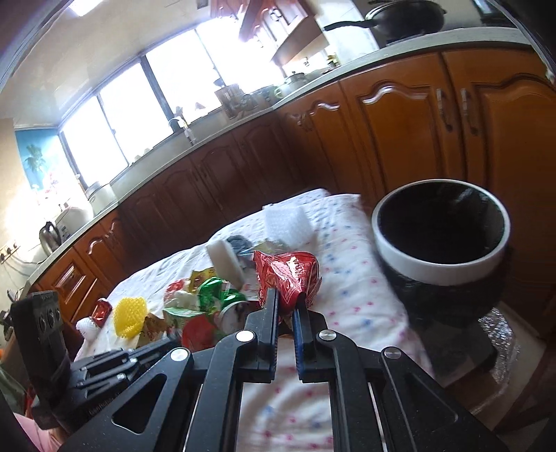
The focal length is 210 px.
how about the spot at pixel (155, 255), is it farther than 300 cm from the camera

no

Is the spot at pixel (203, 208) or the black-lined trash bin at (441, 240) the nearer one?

black-lined trash bin at (441, 240)

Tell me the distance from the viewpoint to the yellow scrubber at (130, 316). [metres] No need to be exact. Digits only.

0.33

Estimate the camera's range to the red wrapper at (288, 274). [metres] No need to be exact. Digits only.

0.13

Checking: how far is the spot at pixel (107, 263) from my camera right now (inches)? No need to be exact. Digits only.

37

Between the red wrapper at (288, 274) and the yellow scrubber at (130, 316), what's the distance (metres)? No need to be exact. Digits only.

0.39

